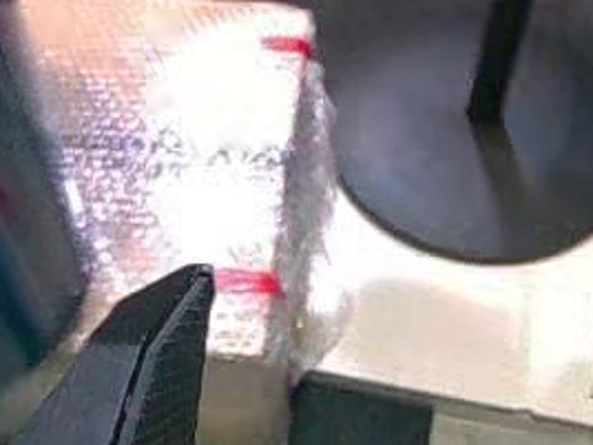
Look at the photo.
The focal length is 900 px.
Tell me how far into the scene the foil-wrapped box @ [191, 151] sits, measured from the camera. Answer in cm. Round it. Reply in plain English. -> The camera is separated from the foil-wrapped box @ [191, 151] by 63 cm.
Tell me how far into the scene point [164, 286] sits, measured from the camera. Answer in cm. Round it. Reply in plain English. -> The camera is separated from point [164, 286] by 11 cm.
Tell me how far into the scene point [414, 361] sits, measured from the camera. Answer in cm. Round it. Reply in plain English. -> The camera is separated from point [414, 361] by 77 cm.
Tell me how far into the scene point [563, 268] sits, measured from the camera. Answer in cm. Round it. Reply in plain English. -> The camera is separated from point [563, 268] by 80 cm.
